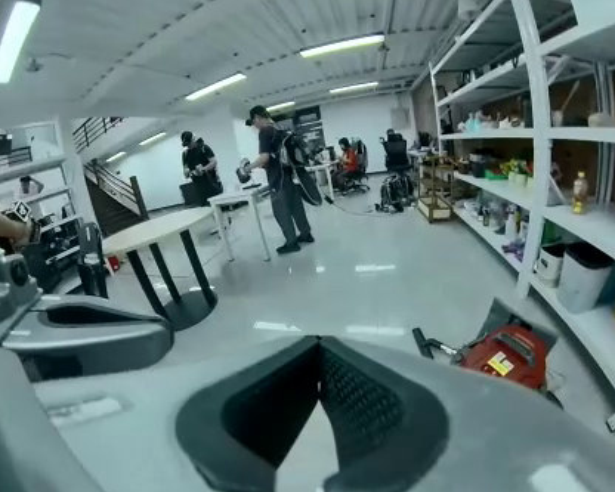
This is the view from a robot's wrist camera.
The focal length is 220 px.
What's the depth to the surface at (296, 217)? (in m) Digits only.
Answer: 2.42
The surface at (249, 36) is how far from the camera? (in m) Digits only.
Answer: 2.23
Give a pixel on a red vacuum cleaner, and its distance along the optical axis in m.
Answer: (510, 353), 0.45 m
